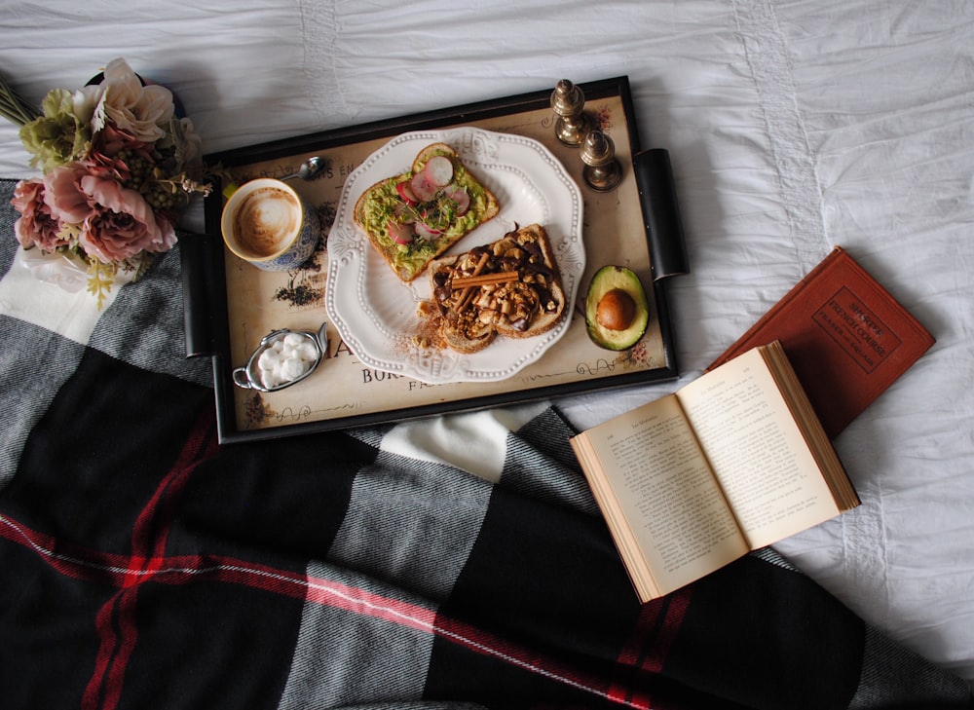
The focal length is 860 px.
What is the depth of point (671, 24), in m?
0.879
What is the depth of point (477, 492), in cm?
83.1
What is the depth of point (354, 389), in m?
0.857
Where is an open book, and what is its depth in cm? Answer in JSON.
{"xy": [713, 471], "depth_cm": 80.9}
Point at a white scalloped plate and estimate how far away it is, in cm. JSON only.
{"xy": [397, 301], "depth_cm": 85.8}
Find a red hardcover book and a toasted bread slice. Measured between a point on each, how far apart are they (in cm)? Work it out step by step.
Red hardcover book: at (840, 338), depth ≈ 81.4 cm
Toasted bread slice: at (423, 211), depth ≈ 84.5 cm
Gap across the image ≈ 41.7 cm
Depth gap = 84.5 - 81.4 = 3.1 cm
Total distance = √(gap across the image² + depth gap²) = √(41.7² + 3.1²) = 41.8 cm
